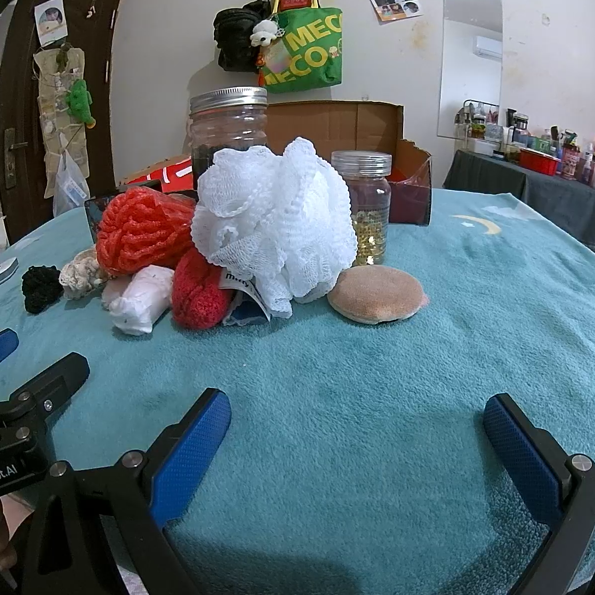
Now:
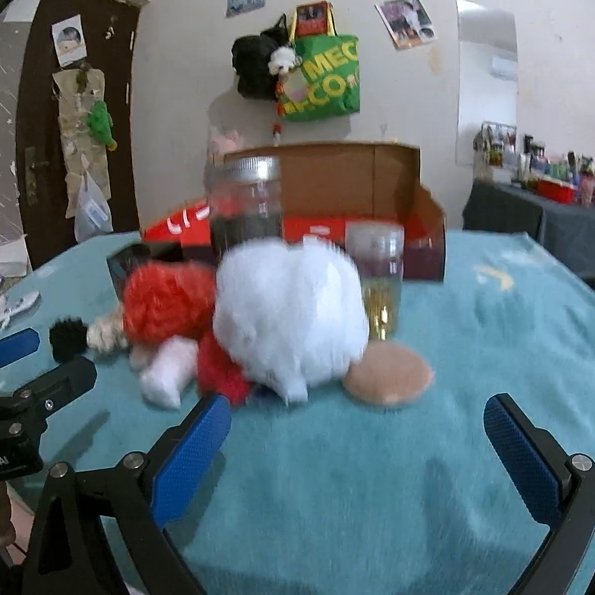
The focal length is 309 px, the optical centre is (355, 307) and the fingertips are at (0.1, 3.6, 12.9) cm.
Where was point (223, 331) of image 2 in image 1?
[201, 236]
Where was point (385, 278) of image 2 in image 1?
[371, 207]
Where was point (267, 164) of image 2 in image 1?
[252, 91]
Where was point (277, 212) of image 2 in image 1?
[262, 138]
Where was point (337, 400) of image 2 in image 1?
[324, 318]
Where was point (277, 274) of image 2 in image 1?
[262, 172]
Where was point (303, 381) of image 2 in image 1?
[288, 291]
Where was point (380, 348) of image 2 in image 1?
[369, 269]
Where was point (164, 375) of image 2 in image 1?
[137, 301]
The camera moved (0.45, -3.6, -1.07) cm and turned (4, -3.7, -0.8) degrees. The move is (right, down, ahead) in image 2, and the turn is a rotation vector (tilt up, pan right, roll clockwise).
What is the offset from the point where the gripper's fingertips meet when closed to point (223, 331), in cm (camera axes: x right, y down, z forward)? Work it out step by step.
In image 1: (201, 236)
Lens distortion: too large to triangulate
Depth by eye ≈ 13.9 cm
Right of the camera ≈ -6.4 cm
Down from the camera ≈ 1.2 cm
From the fingertips = (right, down, depth) − fingertips = (-6.4, 1.2, 13.9) − (0.1, 3.6, 12.9) = (-6.5, -2.4, 1.0) cm
Between the fingers? no
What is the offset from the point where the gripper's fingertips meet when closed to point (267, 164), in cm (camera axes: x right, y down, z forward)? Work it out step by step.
In image 1: (252, 91)
Lens distortion: too large to triangulate
Depth by eye ≈ 18.4 cm
Right of the camera ≈ -5.9 cm
Down from the camera ≈ -9.6 cm
From the fingertips = (right, down, depth) − fingertips = (-5.9, -9.6, 18.4) − (0.1, 3.6, 12.9) = (-6.0, -13.2, 5.5) cm
Between the fingers? no
